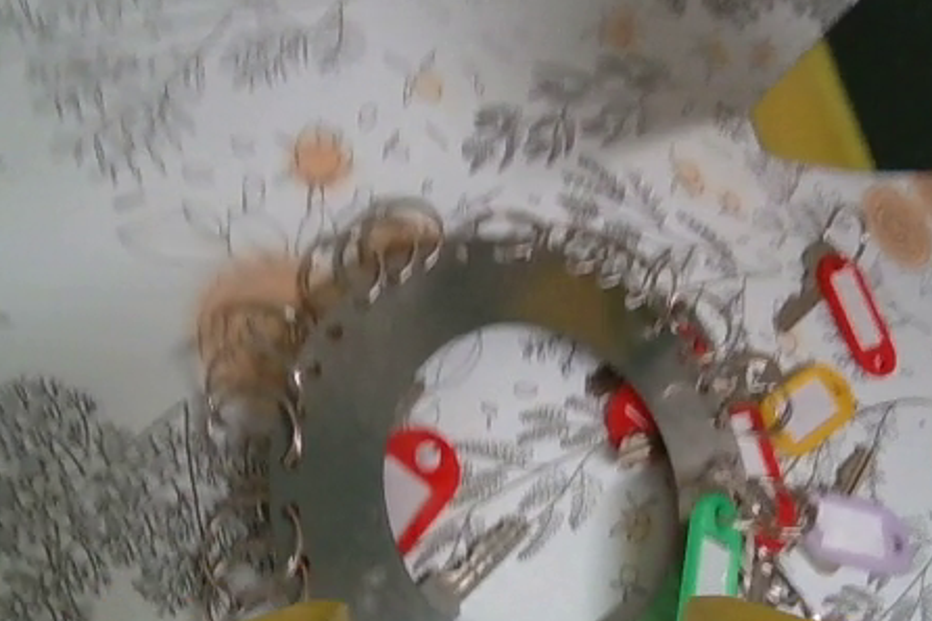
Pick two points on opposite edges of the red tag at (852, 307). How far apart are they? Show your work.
True span ≈ 5.0 cm
Edges: (827, 254), (885, 375)
Apparent span = √((885 - 827)² + (375 - 254)²) = 134 px
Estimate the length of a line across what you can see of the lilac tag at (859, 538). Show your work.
True span ≈ 2.2 cm
Edges: (854, 566), (867, 500)
Apparent span = √((867 - 854)² + (566 - 500)²) = 67 px
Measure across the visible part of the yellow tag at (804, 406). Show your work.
True span ≈ 2.2 cm
Edges: (786, 383), (827, 435)
Apparent span = √((827 - 786)² + (435 - 383)²) = 66 px
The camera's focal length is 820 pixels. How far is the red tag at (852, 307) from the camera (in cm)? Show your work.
Distance from the camera = focal length × true span / apparent span = 820 × 5.0 / 134 = 30.6 cm
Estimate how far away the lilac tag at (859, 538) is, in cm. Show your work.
Distance from the camera = focal length × true span / apparent span = 820 × 2.2 / 67 = 26.9 cm
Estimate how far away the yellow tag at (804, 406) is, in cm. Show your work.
Distance from the camera = focal length × true span / apparent span = 820 × 2.2 / 66 = 27.3 cm
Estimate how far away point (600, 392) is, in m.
0.241
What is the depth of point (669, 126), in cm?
29.8
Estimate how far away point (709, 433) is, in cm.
24.3
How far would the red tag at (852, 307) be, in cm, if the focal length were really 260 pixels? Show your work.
Distance from the camera = focal length × true span / apparent span = 260 × 5.0 / 134 = 9.7 cm
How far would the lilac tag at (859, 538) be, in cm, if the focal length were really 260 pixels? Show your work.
Distance from the camera = focal length × true span / apparent span = 260 × 2.2 / 67 = 8.5 cm
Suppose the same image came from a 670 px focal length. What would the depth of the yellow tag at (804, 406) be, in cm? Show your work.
Distance from the camera = focal length × true span / apparent span = 670 × 2.2 / 66 = 22.3 cm
